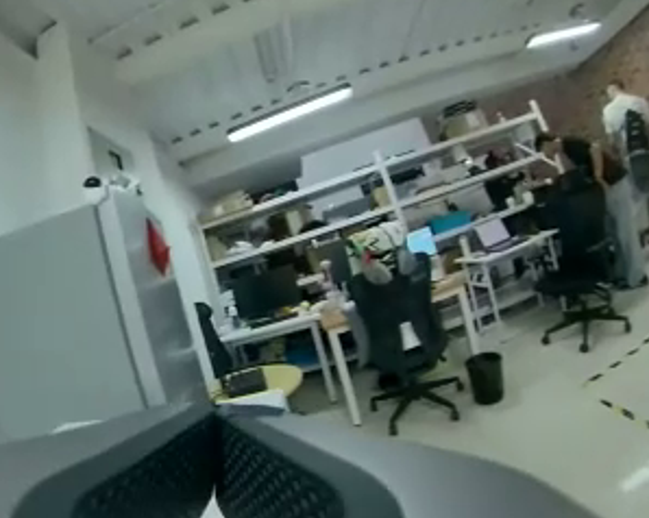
Depth-wise, point column 62, row 247 or point column 284, row 173: which comes first? Pretty sure it's point column 62, row 247.
i need the depth for point column 460, row 149
Round it. It's about 3.5 metres away.
Now find how far point column 460, row 149 is from point column 3, row 349. Round it. roughly 4.0 metres
does point column 292, row 386 exceed 2 metres in distance from the camera no
Estimate depth: point column 475, row 447. Round it. Around 1.7 metres.
In this photo, does point column 81, row 270 lie less than 0.5 metres from the point the shot was taken from? no
What depth would a depth sensor at the camera report for point column 3, row 349? Round it. Depth: 0.6 metres.
